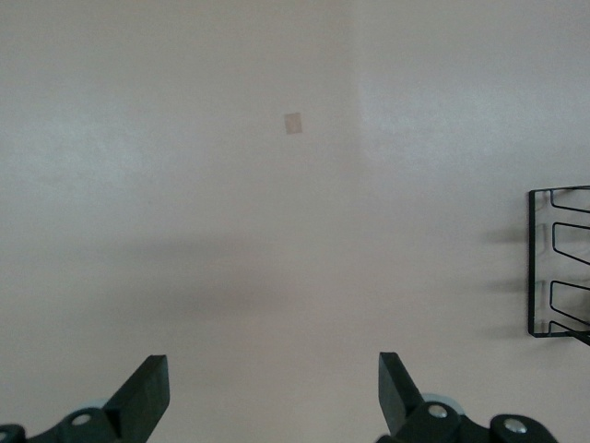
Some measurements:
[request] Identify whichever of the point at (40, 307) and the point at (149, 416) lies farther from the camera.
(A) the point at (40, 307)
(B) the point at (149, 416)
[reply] A
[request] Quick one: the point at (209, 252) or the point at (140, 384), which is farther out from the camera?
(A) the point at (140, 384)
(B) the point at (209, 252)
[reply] B
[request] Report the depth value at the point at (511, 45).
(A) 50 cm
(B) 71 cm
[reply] A
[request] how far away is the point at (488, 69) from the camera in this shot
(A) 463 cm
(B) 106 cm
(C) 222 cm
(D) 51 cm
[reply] D
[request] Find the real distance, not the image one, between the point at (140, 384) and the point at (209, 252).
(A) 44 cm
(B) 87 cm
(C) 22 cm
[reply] A
